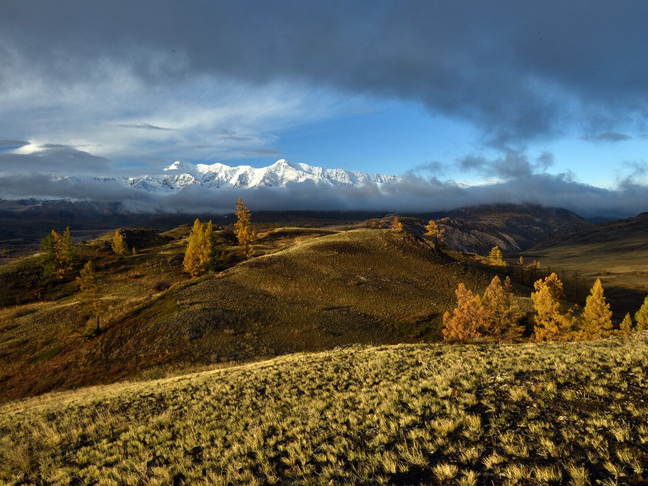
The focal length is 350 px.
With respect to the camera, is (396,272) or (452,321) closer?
(452,321)

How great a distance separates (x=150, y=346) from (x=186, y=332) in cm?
459

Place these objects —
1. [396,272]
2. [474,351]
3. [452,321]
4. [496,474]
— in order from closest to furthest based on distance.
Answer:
[496,474], [474,351], [452,321], [396,272]

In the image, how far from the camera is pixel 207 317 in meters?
48.8

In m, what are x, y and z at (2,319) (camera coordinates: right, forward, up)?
(-56.32, 57.28, -13.66)

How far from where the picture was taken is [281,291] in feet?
205

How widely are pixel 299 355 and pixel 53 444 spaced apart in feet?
62.8

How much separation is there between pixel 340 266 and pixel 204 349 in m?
40.2

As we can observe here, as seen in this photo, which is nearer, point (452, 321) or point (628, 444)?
point (628, 444)

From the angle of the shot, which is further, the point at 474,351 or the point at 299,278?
the point at 299,278

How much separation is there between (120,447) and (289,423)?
6410mm

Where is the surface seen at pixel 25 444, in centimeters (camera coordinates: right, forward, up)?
(-1232, 1357, -838)

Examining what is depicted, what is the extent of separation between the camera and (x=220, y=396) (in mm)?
18432

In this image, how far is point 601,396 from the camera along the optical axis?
11.7m

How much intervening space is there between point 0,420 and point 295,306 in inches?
1597

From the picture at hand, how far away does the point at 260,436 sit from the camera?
12.0 metres

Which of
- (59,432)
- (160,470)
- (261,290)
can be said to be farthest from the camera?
(261,290)

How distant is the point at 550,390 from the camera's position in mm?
12475

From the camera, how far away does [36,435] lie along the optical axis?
1460 centimetres

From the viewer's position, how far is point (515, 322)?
56.1 metres

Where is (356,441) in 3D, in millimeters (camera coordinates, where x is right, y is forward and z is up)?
(944, 10781, -6105)

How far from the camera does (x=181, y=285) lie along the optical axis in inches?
2532

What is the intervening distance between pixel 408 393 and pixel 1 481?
1462cm
